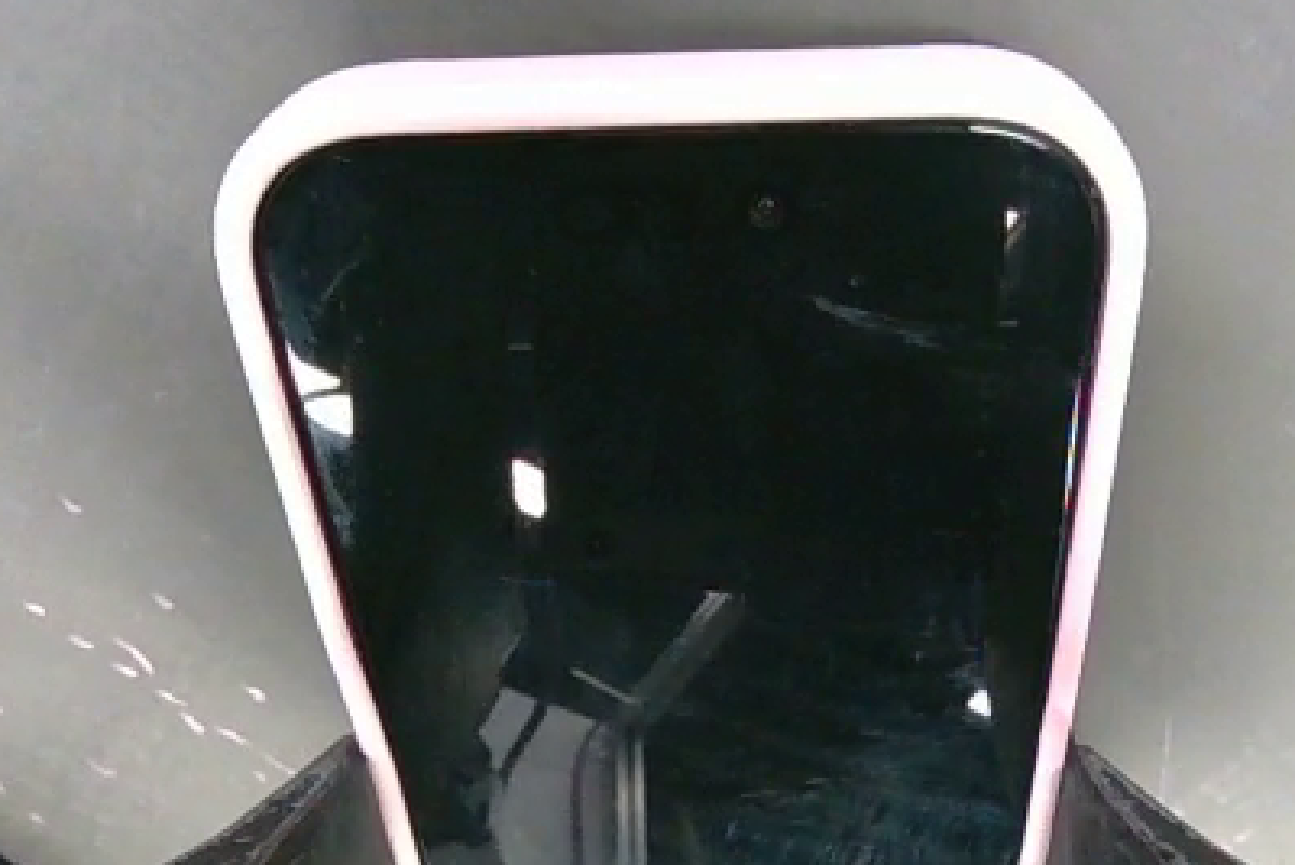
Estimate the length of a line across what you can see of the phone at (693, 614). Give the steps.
Real size ~ 7.6 cm
Edges: (323, 626), (1090, 602)
Apparent size = sqrt((1090 - 323)**2 + (626 - 602)**2) = 767 px
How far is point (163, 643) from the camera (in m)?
0.158
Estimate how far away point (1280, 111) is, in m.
0.110
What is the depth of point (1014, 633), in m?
0.126
